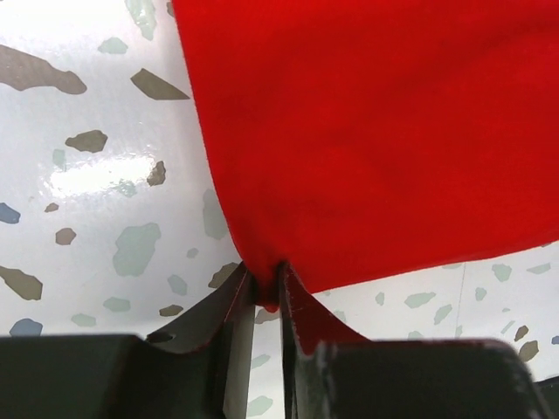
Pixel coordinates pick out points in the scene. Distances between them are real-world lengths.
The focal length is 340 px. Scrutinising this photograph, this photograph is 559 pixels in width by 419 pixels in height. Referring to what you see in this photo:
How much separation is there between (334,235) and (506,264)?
0.345 feet

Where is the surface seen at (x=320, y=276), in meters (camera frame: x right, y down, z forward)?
(0.016, 0.029, 0.152)

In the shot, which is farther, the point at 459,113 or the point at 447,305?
the point at 447,305

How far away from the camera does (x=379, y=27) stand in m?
0.111

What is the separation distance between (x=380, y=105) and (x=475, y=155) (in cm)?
4.8

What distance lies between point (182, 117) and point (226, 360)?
0.083 metres

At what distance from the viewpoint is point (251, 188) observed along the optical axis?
130 mm

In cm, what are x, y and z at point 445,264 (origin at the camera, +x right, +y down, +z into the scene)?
(8.2, 2.7, 17.2)

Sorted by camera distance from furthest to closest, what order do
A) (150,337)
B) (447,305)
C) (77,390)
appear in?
(447,305) > (150,337) > (77,390)

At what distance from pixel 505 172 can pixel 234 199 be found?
11.4 centimetres

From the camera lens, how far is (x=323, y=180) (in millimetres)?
132

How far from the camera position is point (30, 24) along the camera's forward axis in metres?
0.100

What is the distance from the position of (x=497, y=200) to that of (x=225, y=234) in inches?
4.68

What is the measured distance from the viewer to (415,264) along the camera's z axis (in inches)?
6.25

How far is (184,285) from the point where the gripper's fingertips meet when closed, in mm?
37

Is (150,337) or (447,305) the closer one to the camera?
(150,337)

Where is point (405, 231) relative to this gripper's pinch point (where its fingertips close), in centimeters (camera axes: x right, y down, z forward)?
(6.1, -1.6, 0.0)

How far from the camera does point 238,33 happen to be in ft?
0.349

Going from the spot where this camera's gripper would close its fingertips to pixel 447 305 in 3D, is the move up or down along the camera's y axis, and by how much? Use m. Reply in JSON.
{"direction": "down", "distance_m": 0.026}

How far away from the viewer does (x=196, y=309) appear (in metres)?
0.091

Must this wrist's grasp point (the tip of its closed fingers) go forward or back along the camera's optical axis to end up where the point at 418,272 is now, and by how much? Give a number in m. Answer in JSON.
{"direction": "forward", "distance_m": 0.022}

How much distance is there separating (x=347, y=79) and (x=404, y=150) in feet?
0.118

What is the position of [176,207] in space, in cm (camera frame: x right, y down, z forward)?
(-4.2, -0.2, 13.3)

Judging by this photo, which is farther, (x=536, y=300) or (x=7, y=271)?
(x=536, y=300)

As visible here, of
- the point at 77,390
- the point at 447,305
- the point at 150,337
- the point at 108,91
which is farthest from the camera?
the point at 447,305

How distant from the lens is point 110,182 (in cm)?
12.4

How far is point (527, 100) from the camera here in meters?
0.130
